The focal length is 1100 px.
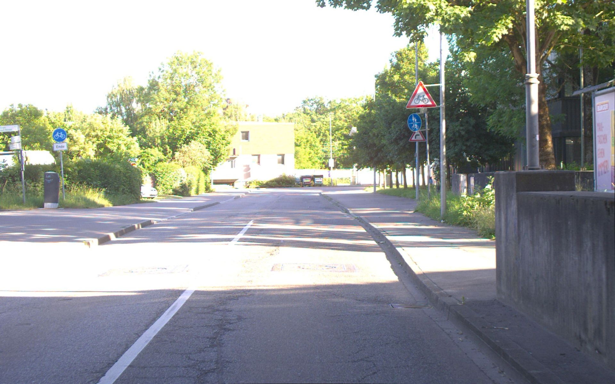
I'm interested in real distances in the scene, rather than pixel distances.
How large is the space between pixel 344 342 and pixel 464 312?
67.2 inches

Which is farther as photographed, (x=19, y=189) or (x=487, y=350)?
(x=19, y=189)

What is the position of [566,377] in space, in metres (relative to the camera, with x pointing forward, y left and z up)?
(7.81, -1.86, -1.34)

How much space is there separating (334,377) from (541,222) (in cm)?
271

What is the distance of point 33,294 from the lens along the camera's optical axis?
15.4 metres

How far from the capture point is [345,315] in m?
12.3

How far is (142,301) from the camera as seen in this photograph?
44.5ft

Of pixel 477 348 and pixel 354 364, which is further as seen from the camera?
pixel 477 348

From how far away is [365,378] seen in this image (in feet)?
27.8

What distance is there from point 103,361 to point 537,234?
4125 mm

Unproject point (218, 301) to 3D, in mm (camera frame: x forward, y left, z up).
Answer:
(13361, 1058, -1374)

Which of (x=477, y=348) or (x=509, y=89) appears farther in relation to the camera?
(x=509, y=89)

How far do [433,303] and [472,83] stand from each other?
34.9 m

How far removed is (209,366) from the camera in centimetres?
893

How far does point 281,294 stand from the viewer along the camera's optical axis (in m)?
14.3

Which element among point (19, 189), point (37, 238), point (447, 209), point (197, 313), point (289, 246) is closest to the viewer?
point (197, 313)

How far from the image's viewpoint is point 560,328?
9384 millimetres

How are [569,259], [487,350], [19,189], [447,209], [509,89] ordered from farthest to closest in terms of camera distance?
1. [19,189]
2. [509,89]
3. [447,209]
4. [487,350]
5. [569,259]

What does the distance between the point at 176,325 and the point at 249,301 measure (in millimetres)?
2282

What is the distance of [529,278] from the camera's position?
35.0ft

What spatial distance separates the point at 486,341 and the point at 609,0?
11.7 metres

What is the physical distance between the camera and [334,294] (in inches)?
563

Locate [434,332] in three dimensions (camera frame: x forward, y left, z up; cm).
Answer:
(1114, -131, -145)
